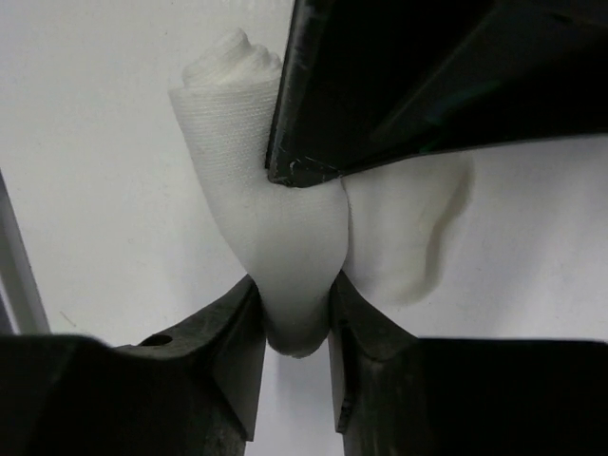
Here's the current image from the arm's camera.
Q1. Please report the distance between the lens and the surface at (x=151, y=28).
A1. ~12.4 cm.

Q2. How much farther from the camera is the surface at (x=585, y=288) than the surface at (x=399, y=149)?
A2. ~4.6 cm.

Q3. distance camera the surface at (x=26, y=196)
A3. ~15.6 cm.

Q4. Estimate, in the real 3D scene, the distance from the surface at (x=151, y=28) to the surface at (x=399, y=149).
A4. ~9.3 cm.

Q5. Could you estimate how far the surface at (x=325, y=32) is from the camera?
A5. ~6.1 cm.

